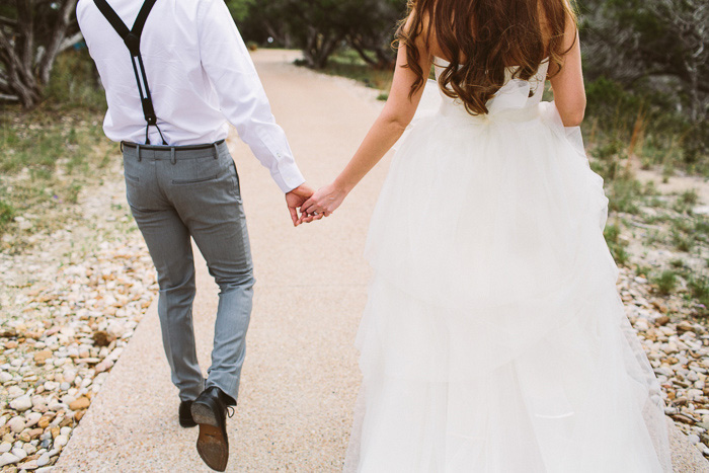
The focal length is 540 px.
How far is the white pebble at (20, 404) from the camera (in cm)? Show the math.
Opposite edges: (9, 406), (30, 398)
True size ≈ 11.6 cm
Size in the image = √((30 − 9)² + (406 − 398)²) = 22 px
Distance = focal length × true size / size in the image = 540 × 11.6 / 22 = 284.7 cm
